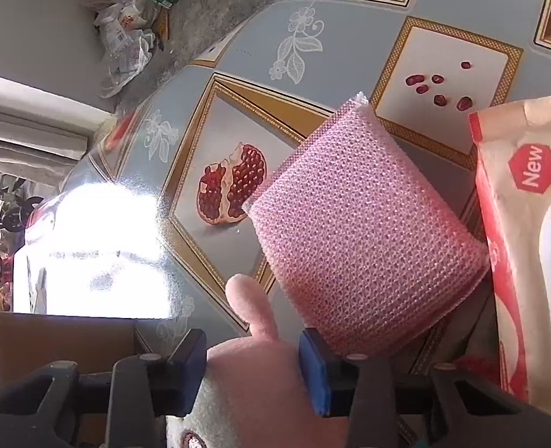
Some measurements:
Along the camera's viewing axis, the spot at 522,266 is 0.10 meters out.
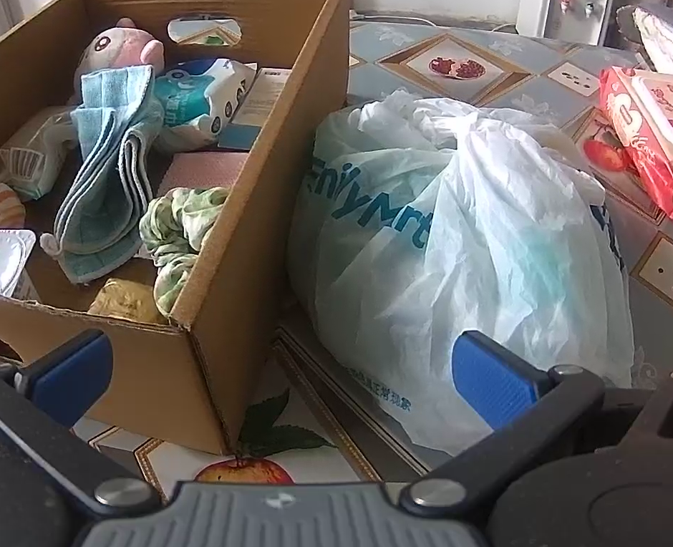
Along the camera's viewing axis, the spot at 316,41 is 0.35 meters out.
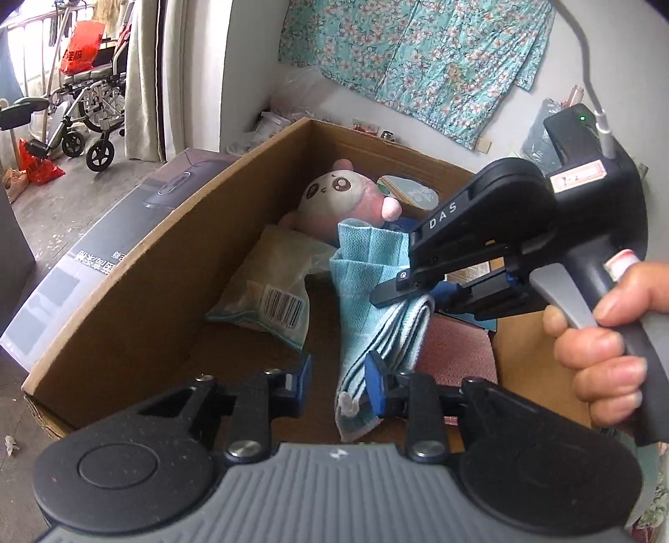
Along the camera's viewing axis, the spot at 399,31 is 1.15 meters out.
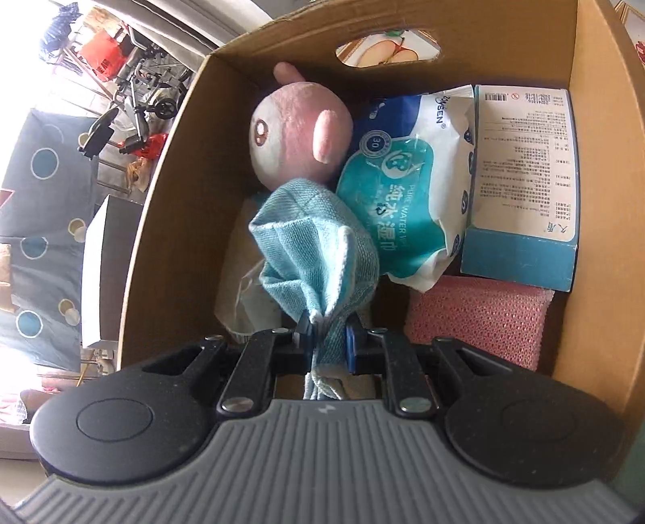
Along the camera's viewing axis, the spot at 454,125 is 0.17 meters out.
